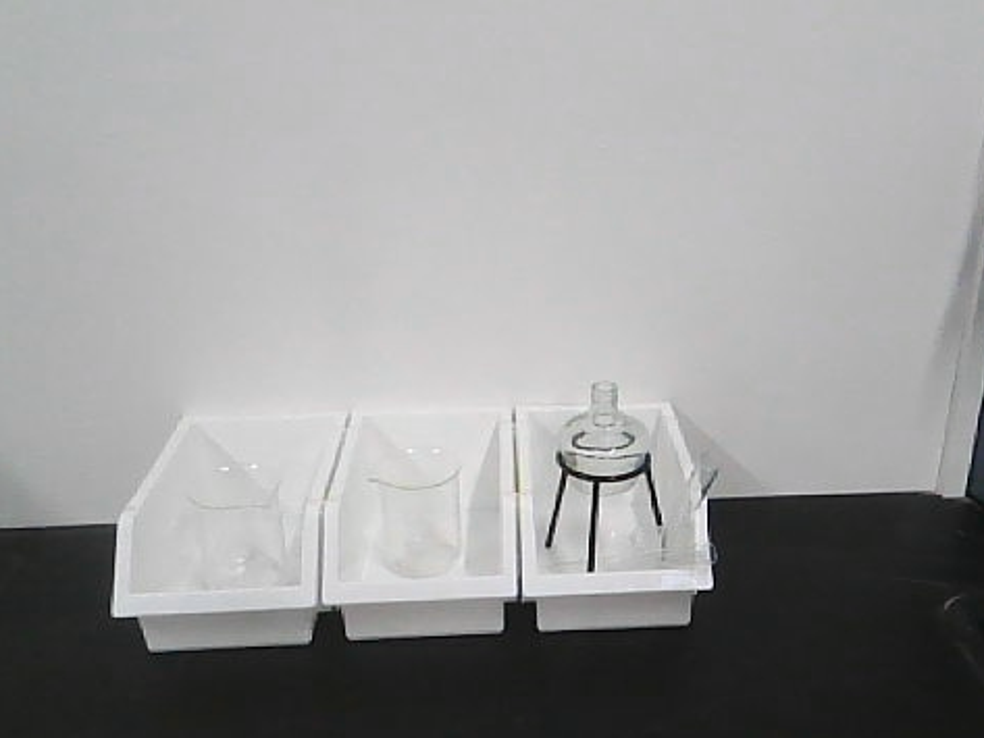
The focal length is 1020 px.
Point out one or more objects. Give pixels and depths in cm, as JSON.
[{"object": "round glass flask", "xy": [602, 452], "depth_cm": 87.5}, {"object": "black wire tripod stand", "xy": [596, 481], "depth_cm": 86.7}, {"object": "small glass beaker right bin", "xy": [685, 543], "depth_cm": 84.0}]
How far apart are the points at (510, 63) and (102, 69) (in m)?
0.340
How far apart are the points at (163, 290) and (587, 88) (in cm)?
42.5
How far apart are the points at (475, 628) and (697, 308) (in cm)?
36.7
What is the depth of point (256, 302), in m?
0.942
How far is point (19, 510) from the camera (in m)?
1.010
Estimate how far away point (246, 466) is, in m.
0.986
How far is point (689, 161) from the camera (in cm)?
91.9
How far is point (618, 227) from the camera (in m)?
0.940
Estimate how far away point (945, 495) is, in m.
1.077
